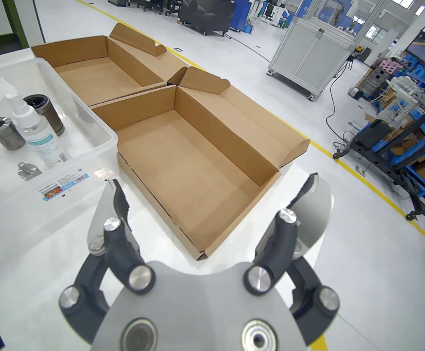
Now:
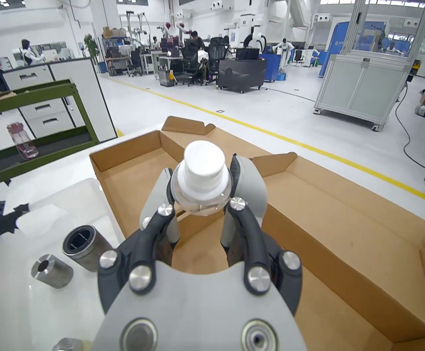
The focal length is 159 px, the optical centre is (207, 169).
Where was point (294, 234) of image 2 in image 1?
[211, 122]
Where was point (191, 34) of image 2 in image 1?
out of view
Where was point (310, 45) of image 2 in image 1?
[282, 3]
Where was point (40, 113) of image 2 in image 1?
out of view
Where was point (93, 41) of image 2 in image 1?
out of view
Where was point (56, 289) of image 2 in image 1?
[9, 150]
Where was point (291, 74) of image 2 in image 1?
[257, 29]
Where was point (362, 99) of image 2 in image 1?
[308, 69]
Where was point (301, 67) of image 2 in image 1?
[269, 25]
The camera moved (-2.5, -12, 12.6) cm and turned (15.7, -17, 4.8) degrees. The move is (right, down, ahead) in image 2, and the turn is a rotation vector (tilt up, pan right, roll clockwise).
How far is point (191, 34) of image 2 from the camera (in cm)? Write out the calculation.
Match in image 1: out of view, so can't triangulate
Depth: about 398.7 cm
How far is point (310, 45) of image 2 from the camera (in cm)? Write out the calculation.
Match in image 1: (282, 3)
Lens distortion: too large to triangulate
Depth: about 567.3 cm
